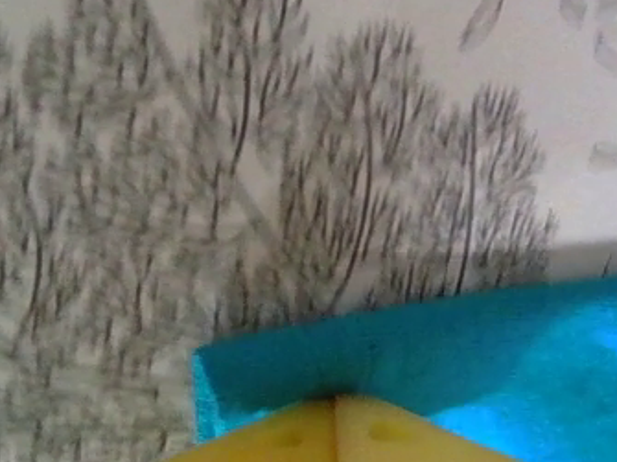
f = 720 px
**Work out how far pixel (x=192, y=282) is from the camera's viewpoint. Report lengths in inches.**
3.4 inches

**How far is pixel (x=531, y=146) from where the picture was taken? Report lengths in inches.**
3.5 inches

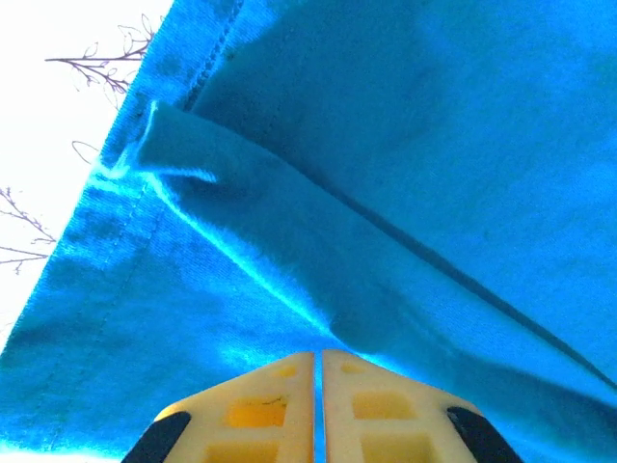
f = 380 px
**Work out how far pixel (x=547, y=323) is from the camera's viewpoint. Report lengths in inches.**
5.5 inches

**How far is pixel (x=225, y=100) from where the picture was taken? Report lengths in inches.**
3.7 inches

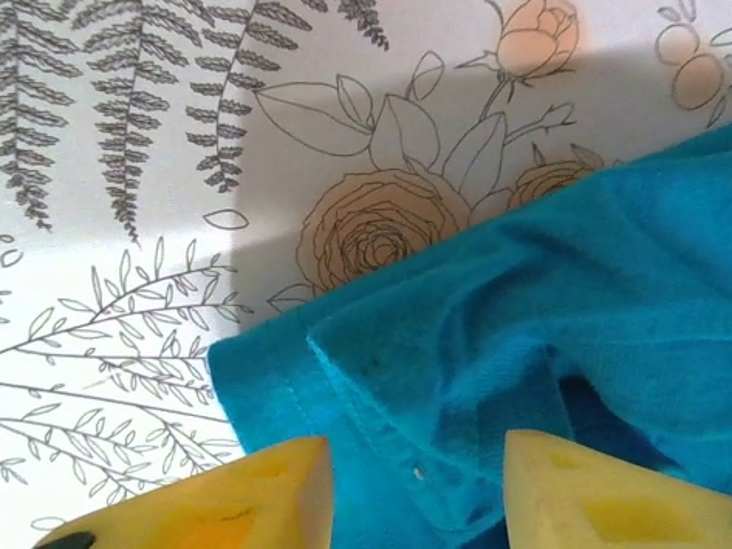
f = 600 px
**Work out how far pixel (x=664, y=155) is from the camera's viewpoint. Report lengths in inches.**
5.1 inches

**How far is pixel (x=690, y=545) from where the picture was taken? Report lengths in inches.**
2.4 inches

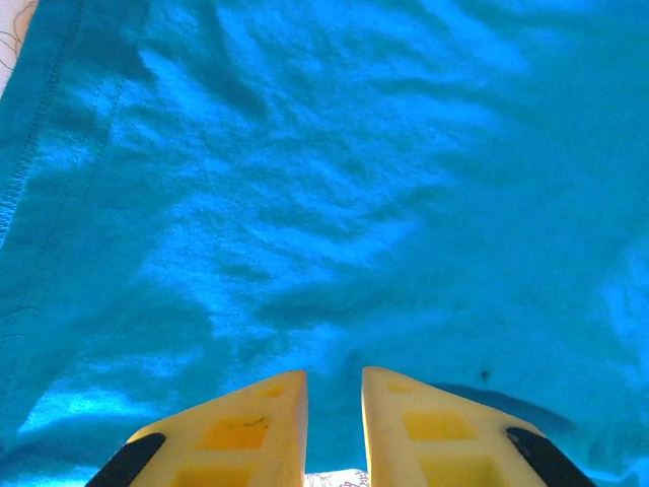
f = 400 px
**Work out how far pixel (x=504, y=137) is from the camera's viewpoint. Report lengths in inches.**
8.7 inches

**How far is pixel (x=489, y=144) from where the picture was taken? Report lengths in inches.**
8.6 inches

